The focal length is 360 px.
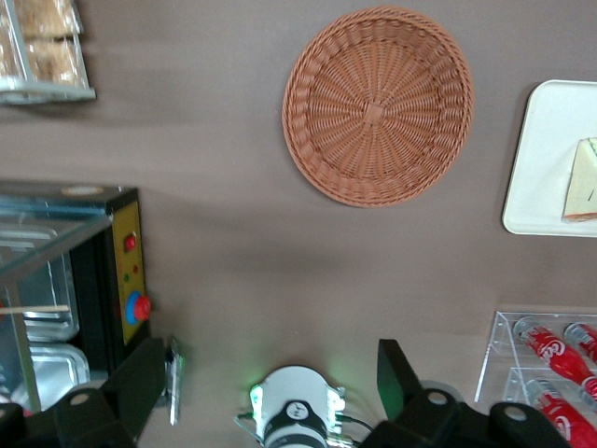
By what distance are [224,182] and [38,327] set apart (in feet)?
1.27

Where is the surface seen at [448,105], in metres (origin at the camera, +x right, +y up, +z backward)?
(0.236, 0.199, -0.577)

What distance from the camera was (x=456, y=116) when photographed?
0.57 meters

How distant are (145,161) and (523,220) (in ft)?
2.26

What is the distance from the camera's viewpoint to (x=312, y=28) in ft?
1.86

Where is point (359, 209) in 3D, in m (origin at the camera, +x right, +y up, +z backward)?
(0.106, 0.035, -0.658)

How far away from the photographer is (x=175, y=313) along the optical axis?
71.8cm

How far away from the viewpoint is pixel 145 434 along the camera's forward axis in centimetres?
81.1

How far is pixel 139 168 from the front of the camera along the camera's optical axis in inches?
24.84

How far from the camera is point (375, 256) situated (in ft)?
2.25

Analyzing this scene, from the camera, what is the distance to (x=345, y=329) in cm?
73.4

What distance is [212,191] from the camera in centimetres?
64.5

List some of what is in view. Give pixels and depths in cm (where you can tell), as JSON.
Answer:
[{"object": "basket", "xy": [377, 105], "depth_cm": 59.1}, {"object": "sandwich", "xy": [583, 182]}]

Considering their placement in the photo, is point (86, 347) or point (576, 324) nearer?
point (86, 347)

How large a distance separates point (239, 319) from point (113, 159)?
0.38 m

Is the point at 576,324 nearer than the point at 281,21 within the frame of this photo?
No

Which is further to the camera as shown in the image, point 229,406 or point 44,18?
point 229,406

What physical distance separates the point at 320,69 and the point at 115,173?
394 mm
